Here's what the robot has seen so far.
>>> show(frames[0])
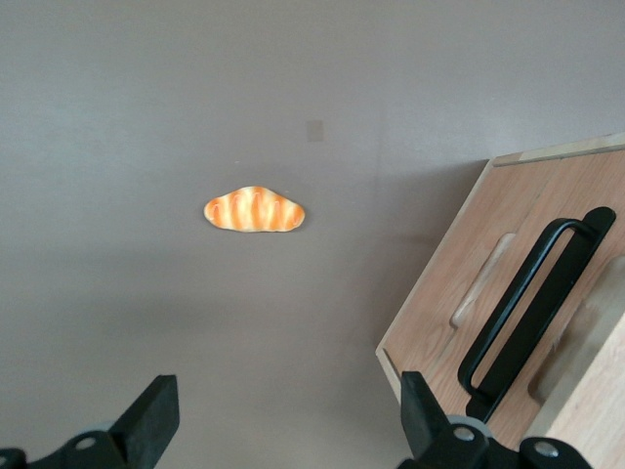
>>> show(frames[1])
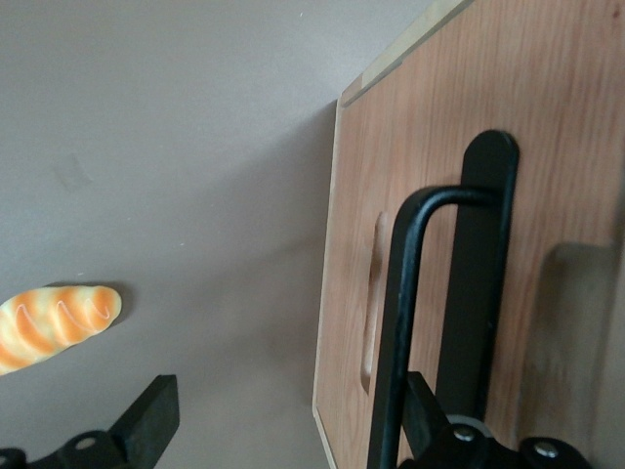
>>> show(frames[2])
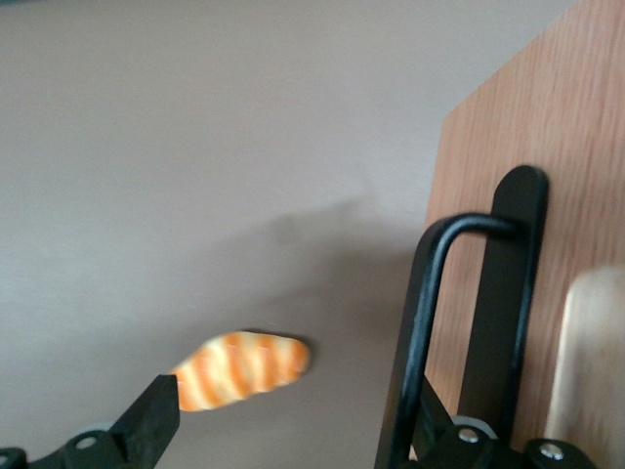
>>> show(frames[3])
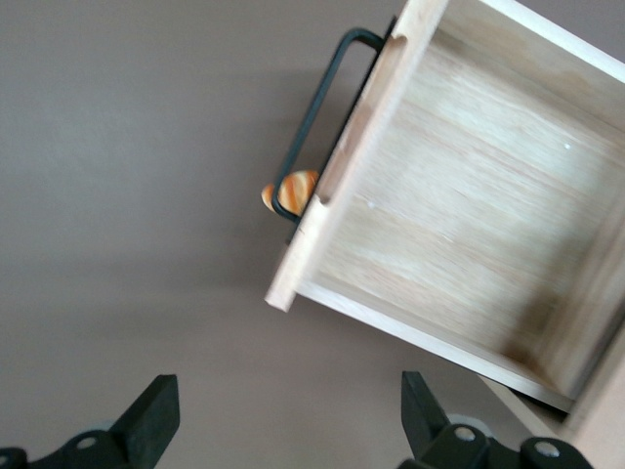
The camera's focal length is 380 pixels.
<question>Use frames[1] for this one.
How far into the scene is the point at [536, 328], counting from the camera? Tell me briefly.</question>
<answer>About 11.7 centimeters from the camera.</answer>
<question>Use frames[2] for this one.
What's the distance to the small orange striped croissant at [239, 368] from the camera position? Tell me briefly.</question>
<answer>Its depth is about 33.4 centimeters.</answer>
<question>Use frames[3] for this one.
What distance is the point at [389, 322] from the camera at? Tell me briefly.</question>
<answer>I'd estimate 33.1 centimeters.</answer>
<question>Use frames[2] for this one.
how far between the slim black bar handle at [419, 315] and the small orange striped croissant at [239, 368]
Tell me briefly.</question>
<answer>Straight line: 25.3 centimeters.</answer>
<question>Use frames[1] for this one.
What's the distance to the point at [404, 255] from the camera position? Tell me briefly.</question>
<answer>The point at [404, 255] sits about 13.0 centimeters away.</answer>
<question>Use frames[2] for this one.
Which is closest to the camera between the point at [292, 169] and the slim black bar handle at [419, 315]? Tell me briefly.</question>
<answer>It looks like the slim black bar handle at [419, 315] is nearer.</answer>
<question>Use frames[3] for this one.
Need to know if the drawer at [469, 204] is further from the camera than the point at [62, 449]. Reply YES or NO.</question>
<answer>YES</answer>
